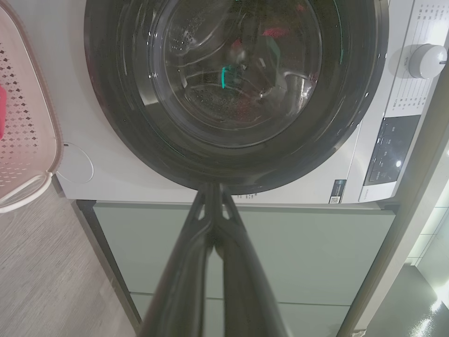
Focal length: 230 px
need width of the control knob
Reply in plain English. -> Edge to edge, the control knob spans 2.3 in.
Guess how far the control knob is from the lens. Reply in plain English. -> The distance from the camera to the control knob is 14.8 in.
